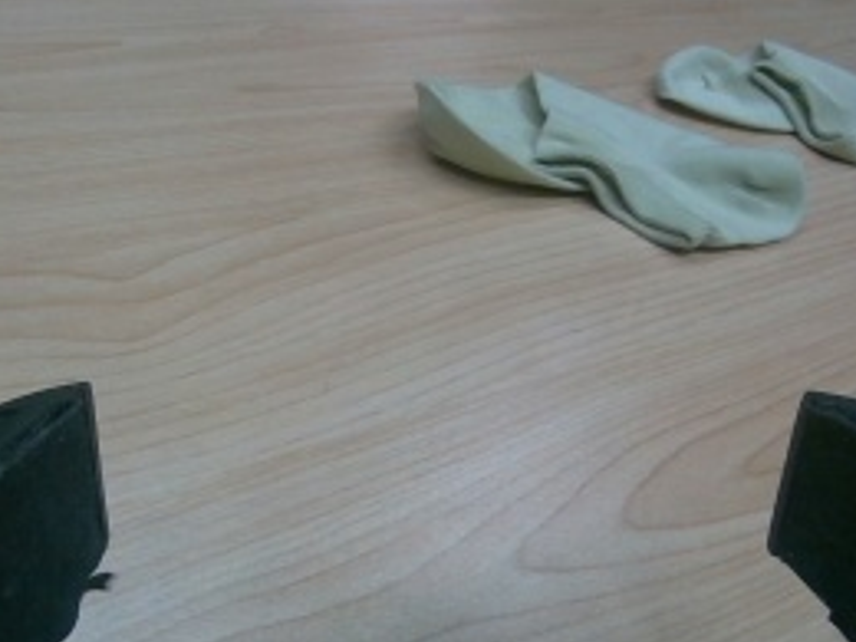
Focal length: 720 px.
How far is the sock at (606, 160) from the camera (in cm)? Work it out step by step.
Real size ~ 14.3 cm
Edges: (421, 100), (796, 222)
Size in the image = sqrt((796 - 421)**2 + (222 - 100)**2) = 394 px
Distance = focal length * real size / size in the image = 720 * 14.3 / 394 = 26.1 cm
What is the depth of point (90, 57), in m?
0.295
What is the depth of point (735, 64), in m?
0.347
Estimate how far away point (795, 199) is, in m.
0.258
